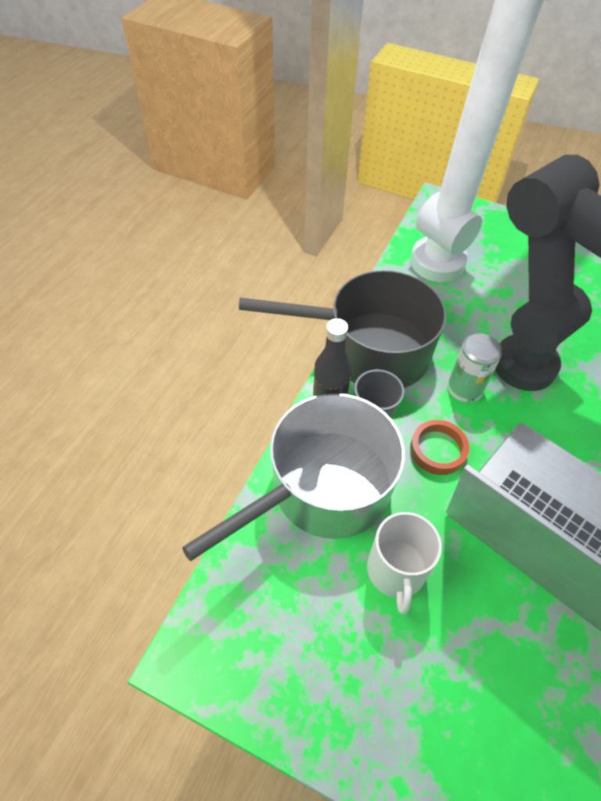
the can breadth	6.2 cm
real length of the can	12.9 cm
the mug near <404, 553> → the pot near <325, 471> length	18.4 cm
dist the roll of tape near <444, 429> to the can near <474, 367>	12.0 cm
